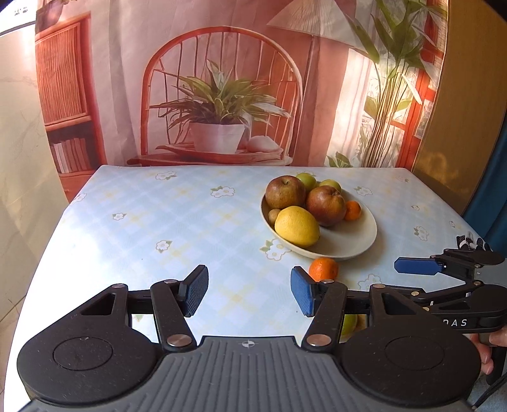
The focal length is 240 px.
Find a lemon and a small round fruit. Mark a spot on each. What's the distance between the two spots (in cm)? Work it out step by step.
Lemon: pixel (296, 225), depth ~ 29.9 cm
Small round fruit: pixel (352, 213), depth ~ 37.1 cm
Gap in the image plane ~ 11.4 cm
Depth gap = 37.1 - 29.9 = 7.2 cm
Straight-line distance = sqrt(gap in the image plane**2 + depth gap**2) = sqrt(11.4**2 + 7.2**2) = 13.5 cm
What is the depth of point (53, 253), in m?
0.277
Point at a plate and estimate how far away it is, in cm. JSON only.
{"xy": [344, 241], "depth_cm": 34.6}
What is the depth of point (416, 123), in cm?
61.8
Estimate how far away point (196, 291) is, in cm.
11.1
